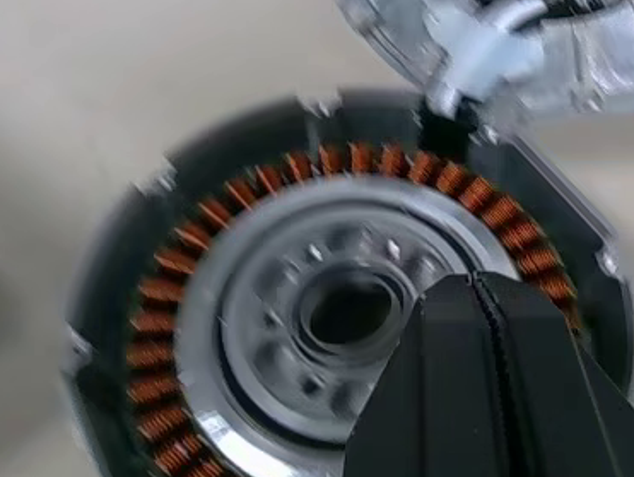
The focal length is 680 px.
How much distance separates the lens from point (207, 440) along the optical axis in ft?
0.361

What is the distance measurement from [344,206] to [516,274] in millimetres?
34

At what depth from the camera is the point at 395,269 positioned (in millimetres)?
120

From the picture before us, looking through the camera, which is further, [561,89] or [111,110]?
[111,110]

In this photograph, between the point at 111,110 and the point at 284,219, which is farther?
the point at 111,110

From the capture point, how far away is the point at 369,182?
0.130 meters

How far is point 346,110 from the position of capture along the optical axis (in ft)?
0.446

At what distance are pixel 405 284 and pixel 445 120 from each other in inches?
1.38

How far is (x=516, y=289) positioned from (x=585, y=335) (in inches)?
1.20

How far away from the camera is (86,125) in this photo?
17.6 centimetres

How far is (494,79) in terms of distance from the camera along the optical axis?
0.410 feet

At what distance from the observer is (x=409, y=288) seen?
118 millimetres

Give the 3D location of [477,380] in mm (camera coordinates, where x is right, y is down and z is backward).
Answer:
(16, 14, -66)

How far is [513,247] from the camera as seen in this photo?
4.72 inches

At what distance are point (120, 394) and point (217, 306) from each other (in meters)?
0.021

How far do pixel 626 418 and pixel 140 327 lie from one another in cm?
8.2

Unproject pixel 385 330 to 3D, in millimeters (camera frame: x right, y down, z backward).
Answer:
(12, 16, -116)

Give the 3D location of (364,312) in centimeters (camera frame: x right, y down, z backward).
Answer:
(0.9, 1.3, -11.8)

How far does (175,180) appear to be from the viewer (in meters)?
0.130
